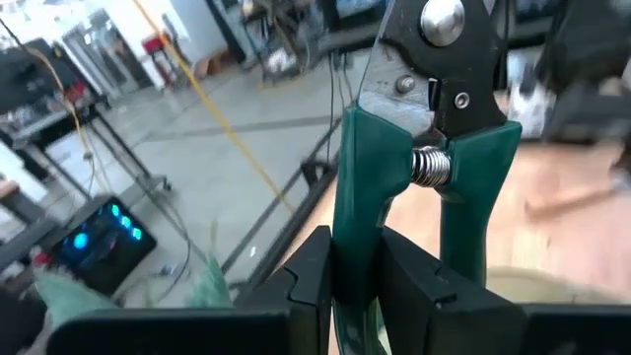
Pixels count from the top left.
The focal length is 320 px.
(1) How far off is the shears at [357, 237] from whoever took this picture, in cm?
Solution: 9
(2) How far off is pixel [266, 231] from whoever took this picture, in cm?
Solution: 209
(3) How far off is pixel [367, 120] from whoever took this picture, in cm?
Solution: 9
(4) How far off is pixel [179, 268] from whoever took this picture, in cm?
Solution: 211
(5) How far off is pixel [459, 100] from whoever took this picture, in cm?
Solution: 9
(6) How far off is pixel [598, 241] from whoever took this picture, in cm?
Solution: 34
